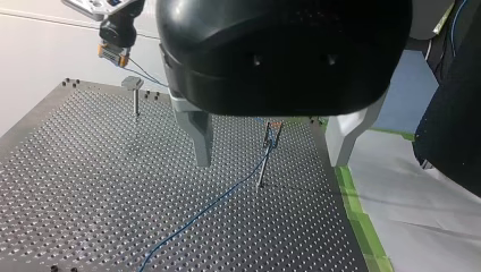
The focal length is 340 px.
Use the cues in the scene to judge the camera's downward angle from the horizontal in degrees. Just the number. 31
